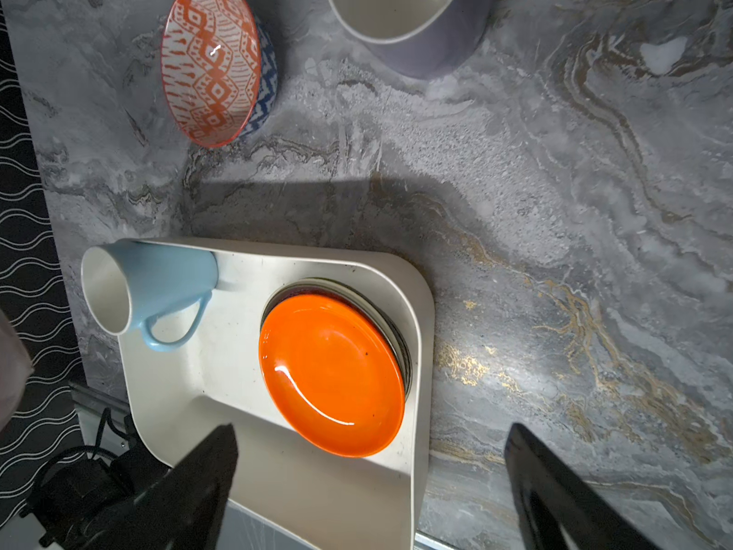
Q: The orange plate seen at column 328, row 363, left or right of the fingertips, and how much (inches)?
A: From here, 1.4 in to the left.
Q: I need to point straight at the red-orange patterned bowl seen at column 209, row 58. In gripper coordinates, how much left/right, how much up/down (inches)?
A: It's 6.0 in to the left and 4.8 in up.
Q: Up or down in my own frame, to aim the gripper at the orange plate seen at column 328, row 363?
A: In the tool frame, the vertical direction toward the orange plate seen at column 328, row 363 is down.
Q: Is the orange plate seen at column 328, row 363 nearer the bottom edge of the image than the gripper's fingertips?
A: No.
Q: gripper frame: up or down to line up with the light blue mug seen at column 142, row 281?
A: In the gripper's own frame, pointing straight at the light blue mug seen at column 142, row 281 requires the gripper to move down.
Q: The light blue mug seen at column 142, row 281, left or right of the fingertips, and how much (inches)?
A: From here, 8.3 in to the left.
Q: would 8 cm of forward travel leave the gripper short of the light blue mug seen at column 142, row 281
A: Yes
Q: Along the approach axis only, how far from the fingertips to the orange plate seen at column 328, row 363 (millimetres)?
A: 157 mm from the fingertips.
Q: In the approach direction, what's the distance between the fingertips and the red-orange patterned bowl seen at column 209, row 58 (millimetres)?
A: 290 mm in the pointing direction.
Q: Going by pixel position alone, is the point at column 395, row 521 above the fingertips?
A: No.
